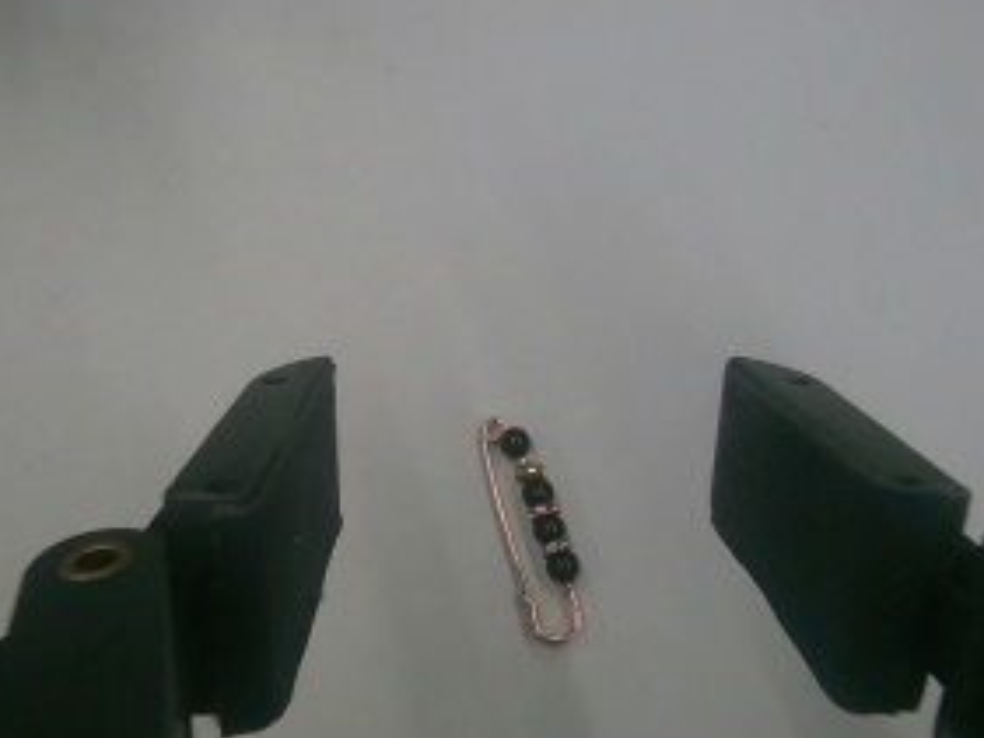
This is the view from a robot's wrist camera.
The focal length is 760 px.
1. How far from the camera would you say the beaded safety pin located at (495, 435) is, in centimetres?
18.9 centimetres
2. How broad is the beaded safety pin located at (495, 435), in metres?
0.015 metres
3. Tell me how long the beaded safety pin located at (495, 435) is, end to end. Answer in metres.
0.055 metres
